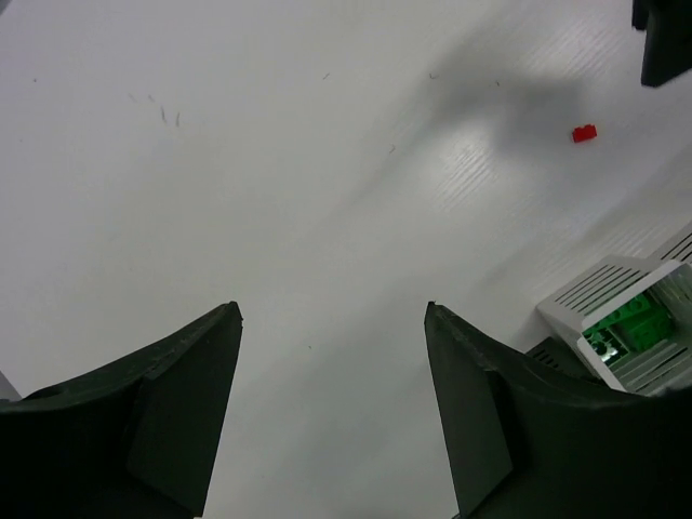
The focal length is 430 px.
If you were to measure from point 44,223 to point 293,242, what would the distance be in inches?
11.22

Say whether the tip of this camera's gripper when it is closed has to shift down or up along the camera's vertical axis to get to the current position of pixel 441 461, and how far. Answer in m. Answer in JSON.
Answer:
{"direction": "down", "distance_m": 0.170}

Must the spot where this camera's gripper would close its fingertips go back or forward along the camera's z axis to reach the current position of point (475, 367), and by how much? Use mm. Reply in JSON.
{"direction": "back", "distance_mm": 59}

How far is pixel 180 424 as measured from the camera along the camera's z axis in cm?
9.9

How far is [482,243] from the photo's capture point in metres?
0.374

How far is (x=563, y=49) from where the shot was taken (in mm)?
351

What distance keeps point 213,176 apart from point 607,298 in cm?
35.2

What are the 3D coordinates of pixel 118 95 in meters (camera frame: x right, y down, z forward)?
(-0.238, -0.169, 0.431)

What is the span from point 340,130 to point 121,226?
0.250 meters

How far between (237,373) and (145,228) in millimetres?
177

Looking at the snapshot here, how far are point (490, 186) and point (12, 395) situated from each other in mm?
566

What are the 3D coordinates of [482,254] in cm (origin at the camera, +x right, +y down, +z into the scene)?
(11.7, -0.5, 37.5)

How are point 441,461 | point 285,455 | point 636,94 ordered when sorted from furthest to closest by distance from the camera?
point 285,455 > point 441,461 > point 636,94

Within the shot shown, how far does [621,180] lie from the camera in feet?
1.149

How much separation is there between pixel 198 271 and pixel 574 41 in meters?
0.399

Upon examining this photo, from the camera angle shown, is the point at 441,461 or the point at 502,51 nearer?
the point at 502,51

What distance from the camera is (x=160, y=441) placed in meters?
0.089

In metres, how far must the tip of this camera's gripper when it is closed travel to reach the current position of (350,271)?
0.249

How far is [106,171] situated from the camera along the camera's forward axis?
1.441 ft

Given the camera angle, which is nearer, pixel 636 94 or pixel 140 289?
pixel 636 94

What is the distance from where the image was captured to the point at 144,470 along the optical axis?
0.082 m

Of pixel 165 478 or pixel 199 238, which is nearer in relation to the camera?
pixel 165 478

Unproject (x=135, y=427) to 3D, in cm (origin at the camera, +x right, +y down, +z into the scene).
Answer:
(-4.0, 3.1, 7.9)

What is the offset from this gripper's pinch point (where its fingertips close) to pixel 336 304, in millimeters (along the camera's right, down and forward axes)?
(-6, 24, 253)

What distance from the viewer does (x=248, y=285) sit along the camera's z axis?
1.371 ft

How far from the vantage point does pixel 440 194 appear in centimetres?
37.8

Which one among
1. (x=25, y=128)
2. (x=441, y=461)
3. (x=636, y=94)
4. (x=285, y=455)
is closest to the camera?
(x=636, y=94)
